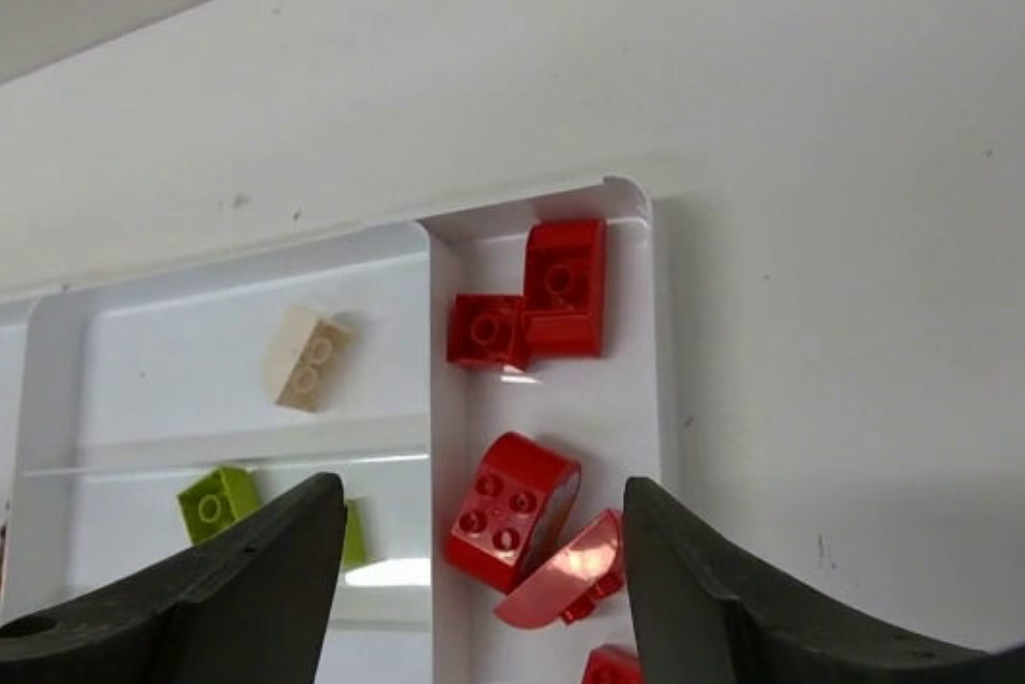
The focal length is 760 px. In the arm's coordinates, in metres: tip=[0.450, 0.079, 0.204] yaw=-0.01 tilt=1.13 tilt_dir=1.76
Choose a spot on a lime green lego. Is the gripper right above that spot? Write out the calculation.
Lime green lego: at (224, 497)
Where the gripper would land: (672, 532)
Gap right in the picture ≈ -0.217 m
Gap up in the picture ≈ 0.019 m
Picture right, in the arm's axes = (cos(yaw), sin(yaw)) = (cos(-0.01), sin(-0.01)) = (1.000, -0.010)
Picture up, in the arm's axes = (-sin(yaw), cos(yaw)) = (0.010, 1.000)
Move = gap right * picture right + gap up * picture up = -0.217 * (1.000, -0.010) + 0.019 * (0.010, 1.000) = (-0.217, 0.021) m
Goal = tip + move = (0.450, 0.079) + (-0.217, 0.021) = (0.233, 0.100) m
Length of the move = sqrt((-0.217)^2 + 0.021^2) = 0.218 m
Lined up (within 0.02 m)? 0.218 >= 0.02, so no
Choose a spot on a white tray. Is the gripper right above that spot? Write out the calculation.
White tray: at (74, 402)
Where the gripper would land: (672, 532)
Gap right in the picture ≈ -0.352 m
Gap up in the picture ≈ 0.080 m
Picture right, in the arm's axes = (cos(yaw), sin(yaw)) = (cos(-0.01), sin(-0.01)) = (1.000, -0.010)
Picture up, in the arm's axes = (-sin(yaw), cos(yaw)) = (0.010, 1.000)
Move = gap right * picture right + gap up * picture up = -0.352 * (1.000, -0.010) + 0.080 * (0.010, 1.000) = (-0.351, 0.084) m
Goal = tip + move = (0.450, 0.079) + (-0.351, 0.084) = (0.099, 0.163) m
Length of the move = sqrt((-0.351)^2 + 0.084^2) = 0.361 m
Lined up (within 0.02 m)? 0.361 >= 0.02, so no
